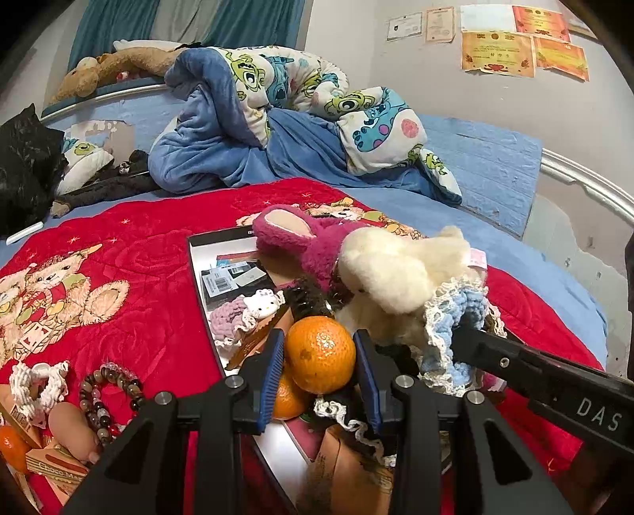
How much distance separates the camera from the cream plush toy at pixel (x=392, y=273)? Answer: About 125 mm.
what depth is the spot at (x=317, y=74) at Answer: About 845 mm.
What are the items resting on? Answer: They are on a bed covered with a red quilt, some of them in a tray or box.
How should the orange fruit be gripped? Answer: Close the jaws gently around its sides so the fruit isn't squashed or bruised.
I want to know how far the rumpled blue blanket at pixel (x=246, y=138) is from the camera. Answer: About 694 mm.
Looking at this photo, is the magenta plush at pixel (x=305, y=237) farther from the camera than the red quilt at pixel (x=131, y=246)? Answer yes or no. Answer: No.
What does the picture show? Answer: A black two-jaw gripper holds an orange fruit over a bed with plush toys, scrunchies, a beaded bracelet and other small items, with a bunched cartoon-print duvet behind and papers on the wall.
